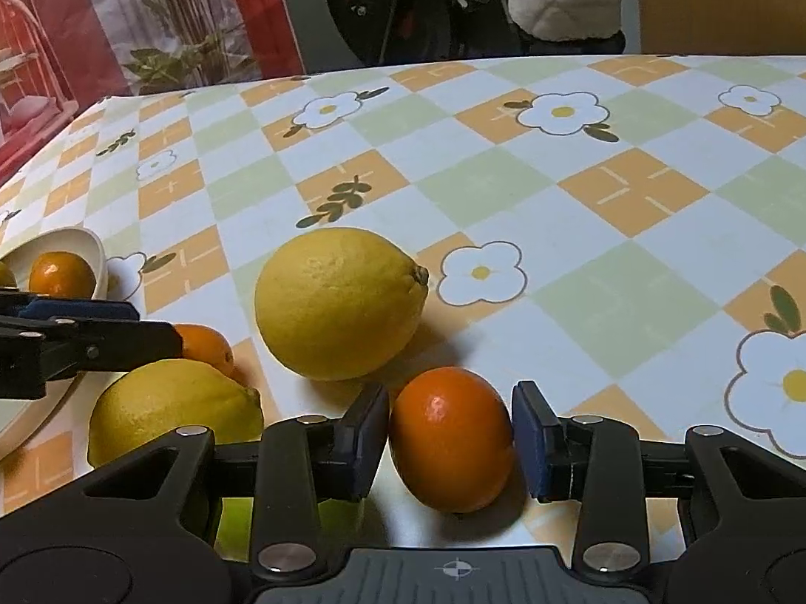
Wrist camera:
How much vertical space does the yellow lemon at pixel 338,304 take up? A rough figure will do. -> Its top is 53 mm up.
